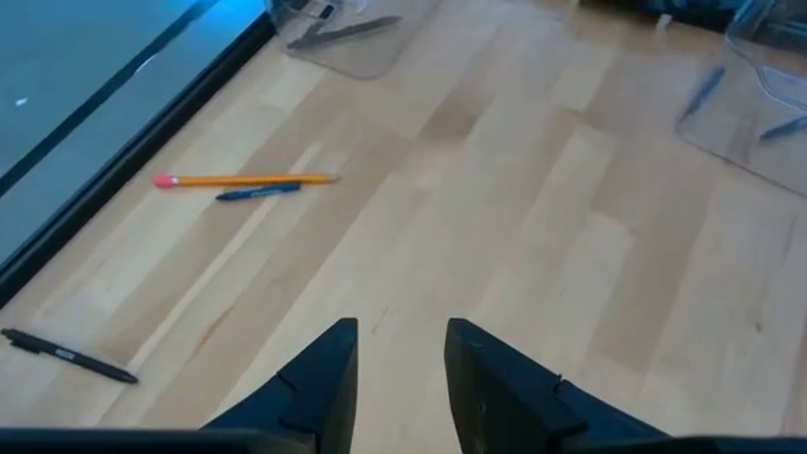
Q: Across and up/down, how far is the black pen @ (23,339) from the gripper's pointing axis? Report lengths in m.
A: Left: 0.320 meters, down: 0.154 meters.
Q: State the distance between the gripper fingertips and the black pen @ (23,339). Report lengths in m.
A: 0.448 meters.
